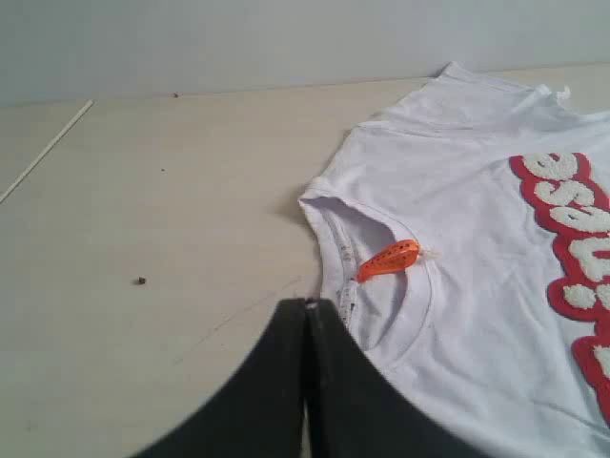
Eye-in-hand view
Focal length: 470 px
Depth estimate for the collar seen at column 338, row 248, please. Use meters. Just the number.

0.385

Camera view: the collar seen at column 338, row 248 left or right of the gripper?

right

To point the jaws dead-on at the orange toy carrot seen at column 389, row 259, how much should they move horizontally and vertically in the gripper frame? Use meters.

right: 0.061 / down: 0.084

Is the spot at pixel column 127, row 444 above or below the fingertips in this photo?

below

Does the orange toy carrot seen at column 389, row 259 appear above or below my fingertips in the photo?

above

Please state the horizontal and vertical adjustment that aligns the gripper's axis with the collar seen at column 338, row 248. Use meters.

right: 0.028 / down: 0.094

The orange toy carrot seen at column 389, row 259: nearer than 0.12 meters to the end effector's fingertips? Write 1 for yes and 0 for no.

0

